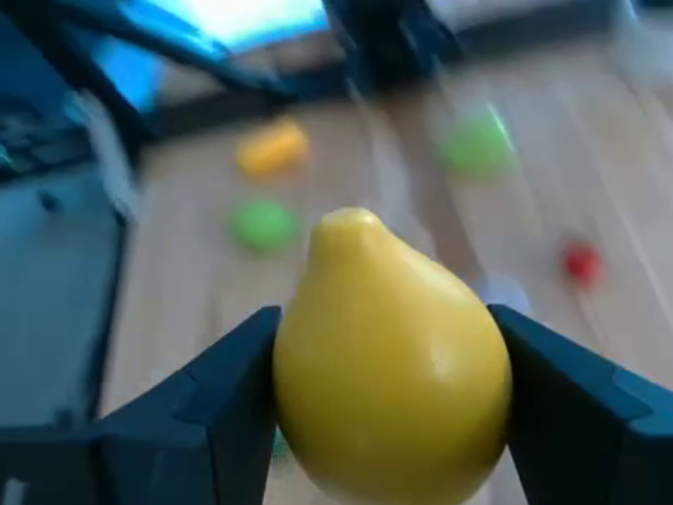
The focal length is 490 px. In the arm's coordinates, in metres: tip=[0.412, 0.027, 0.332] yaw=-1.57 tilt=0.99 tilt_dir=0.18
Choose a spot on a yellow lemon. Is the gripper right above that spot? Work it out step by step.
Yellow lemon: pixel (390, 361)
Where the gripper would land: (385, 328)
Error right in the image ≈ 0.005 m
Error up in the image ≈ -0.018 m
Image right, in the arm's axes = (cos(yaw), sin(yaw)) = (cos(-1.57), sin(-1.57)) = (0.001, -1.000)
Image up, in the arm's axes = (-sin(yaw), cos(yaw)) = (1.000, 0.001)
Move = error right · image right + error up · image up = 0.005 · (0.001, -1.000) + (-0.018) · (1.000, 0.001) = (-0.018, -0.005) m
Target = tip + move = (0.412, 0.027) + (-0.018, -0.005) = (0.394, 0.022) m
Length of the move = √((-0.018)² + (-0.005)²) = 0.019 m
Lined up (within 0.02 m)? 0.019 < 0.02, so yes
